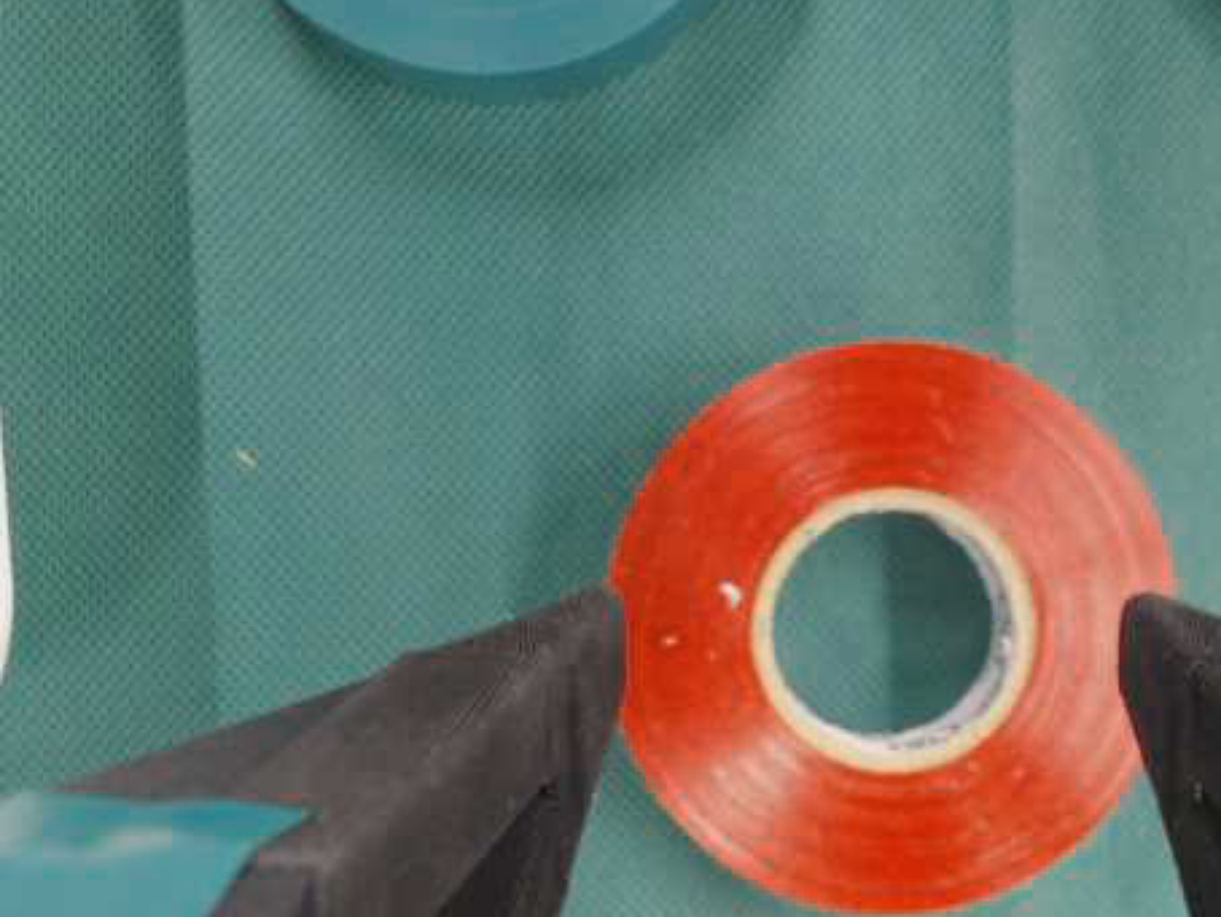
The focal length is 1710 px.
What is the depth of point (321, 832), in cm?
9.9
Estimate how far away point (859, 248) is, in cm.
23.7
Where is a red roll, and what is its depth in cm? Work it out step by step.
Position in the image: (942, 813)
Endpoints: (894, 342), (894, 912)
Apparent size = 912 − 342 = 570 px
True size ≈ 7.4 cm
Distance from the camera = focal length × true size ÷ apparent size = 1710 × 7.4 ÷ 570 = 22.2 cm
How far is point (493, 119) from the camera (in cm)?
23.2
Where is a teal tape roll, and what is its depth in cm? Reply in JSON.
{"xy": [488, 14], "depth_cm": 21.6}
